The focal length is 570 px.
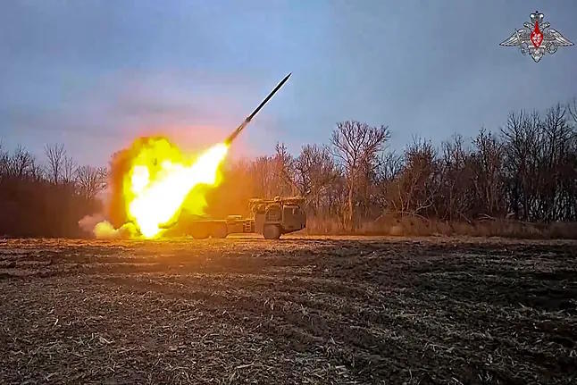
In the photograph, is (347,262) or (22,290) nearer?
(22,290)

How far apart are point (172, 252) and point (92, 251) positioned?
2.91 metres

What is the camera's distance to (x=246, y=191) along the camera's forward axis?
51188 millimetres

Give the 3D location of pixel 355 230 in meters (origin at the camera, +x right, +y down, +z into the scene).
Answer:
(4.93, 2.78, 42.56)

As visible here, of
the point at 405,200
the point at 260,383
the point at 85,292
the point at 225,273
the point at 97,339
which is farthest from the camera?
the point at 405,200

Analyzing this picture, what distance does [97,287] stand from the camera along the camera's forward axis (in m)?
11.8

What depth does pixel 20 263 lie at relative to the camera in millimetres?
16469

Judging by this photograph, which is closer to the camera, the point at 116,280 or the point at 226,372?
the point at 226,372

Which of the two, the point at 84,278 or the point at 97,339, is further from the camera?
the point at 84,278

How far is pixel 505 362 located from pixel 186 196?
23196 millimetres

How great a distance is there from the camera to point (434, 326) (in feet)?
29.3

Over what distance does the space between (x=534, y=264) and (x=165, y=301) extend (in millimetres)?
9939

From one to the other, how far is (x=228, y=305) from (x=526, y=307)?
524 centimetres

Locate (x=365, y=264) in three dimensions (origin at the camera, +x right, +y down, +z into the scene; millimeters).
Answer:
(2003, 1876, 14906)

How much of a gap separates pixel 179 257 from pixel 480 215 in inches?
1302

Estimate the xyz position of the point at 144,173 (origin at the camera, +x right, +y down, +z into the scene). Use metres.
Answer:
(-7.61, -0.99, 30.33)

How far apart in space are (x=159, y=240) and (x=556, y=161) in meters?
33.9

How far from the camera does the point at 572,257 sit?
1706cm

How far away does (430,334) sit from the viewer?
854 centimetres

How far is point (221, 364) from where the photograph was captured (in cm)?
725

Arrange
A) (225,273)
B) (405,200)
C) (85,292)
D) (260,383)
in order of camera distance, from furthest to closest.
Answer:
(405,200)
(225,273)
(85,292)
(260,383)

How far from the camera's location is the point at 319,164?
5644cm

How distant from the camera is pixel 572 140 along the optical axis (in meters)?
46.5
